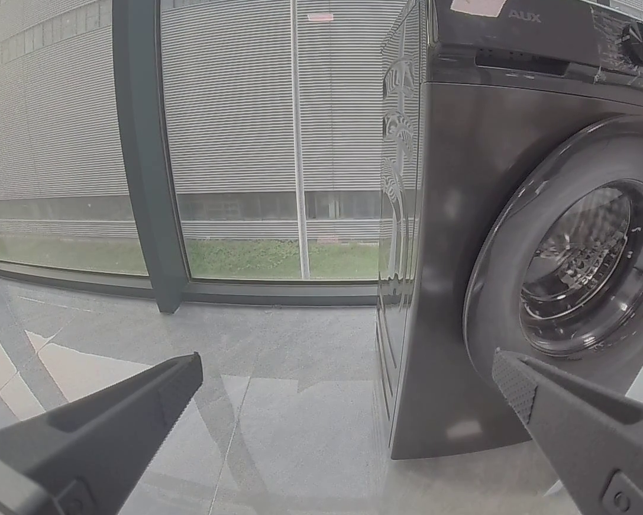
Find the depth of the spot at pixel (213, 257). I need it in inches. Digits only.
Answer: 45.8
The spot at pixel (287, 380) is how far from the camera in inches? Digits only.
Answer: 33.0
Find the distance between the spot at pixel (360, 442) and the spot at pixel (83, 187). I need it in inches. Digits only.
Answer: 51.4
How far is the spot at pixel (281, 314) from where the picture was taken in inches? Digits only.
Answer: 43.6
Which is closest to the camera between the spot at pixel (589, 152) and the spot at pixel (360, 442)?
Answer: spot at pixel (589, 152)
